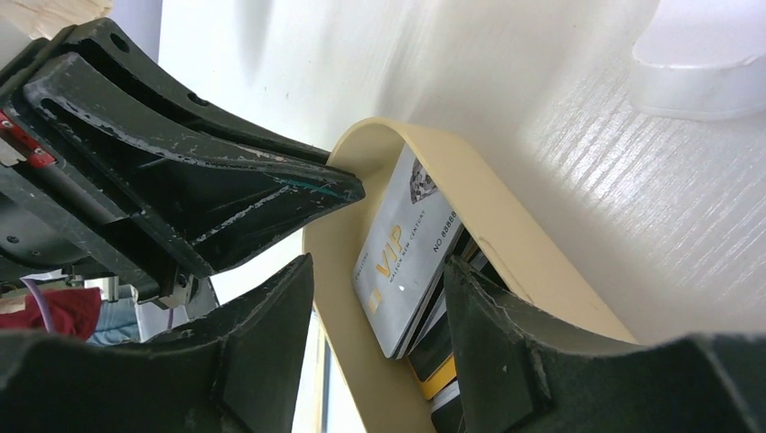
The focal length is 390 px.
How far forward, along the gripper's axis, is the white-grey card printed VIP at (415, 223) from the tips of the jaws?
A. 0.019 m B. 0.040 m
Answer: A
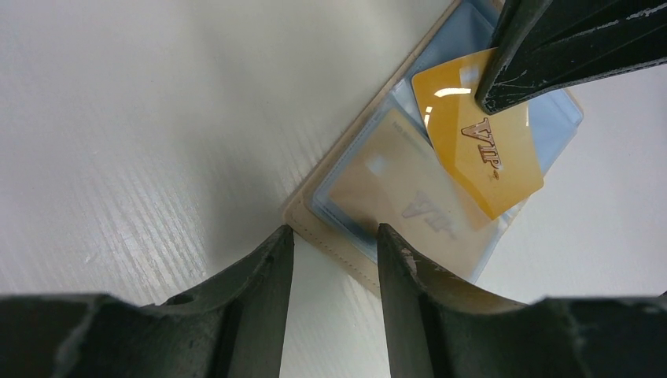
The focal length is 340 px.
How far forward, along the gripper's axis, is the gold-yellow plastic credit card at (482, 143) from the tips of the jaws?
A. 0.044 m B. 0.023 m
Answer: A
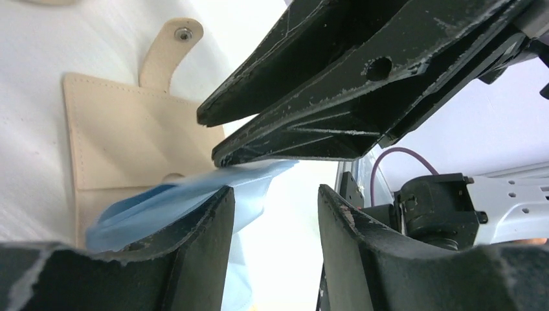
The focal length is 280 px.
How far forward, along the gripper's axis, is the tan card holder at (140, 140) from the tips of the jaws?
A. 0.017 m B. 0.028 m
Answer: B
